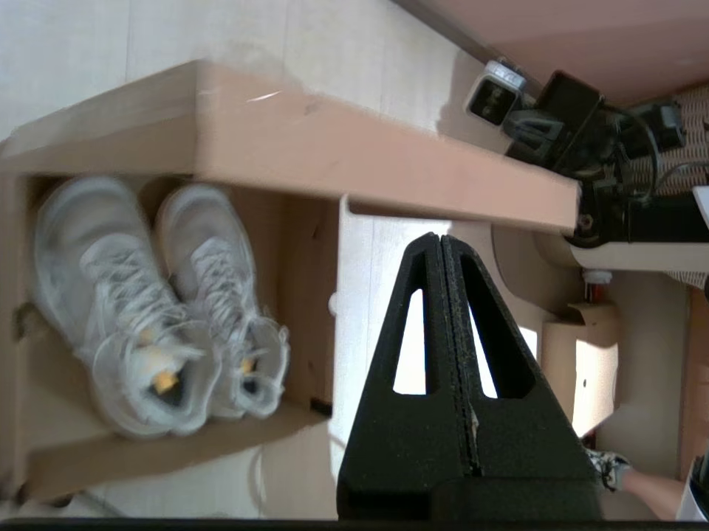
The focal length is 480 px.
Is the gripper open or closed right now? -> Closed
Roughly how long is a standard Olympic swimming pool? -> An Olympic swimming pool is 50 metres long.
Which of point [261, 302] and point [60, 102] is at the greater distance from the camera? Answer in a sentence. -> Point [261, 302] lies farther out.
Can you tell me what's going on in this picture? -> A black gripper points over a pale floor beside an open cardboard box holding a pair of light-coloured lace-up shoes, with some dark equipment and cables at the upper right.
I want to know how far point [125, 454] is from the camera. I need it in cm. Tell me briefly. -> Maybe 52.5 cm.
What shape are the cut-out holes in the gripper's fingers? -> Roughly triangular, with slanted sides
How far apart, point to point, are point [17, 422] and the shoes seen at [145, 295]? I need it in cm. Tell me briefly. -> Looks like 14.7 cm.
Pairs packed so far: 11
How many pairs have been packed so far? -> 11 pairs have been packed so far.
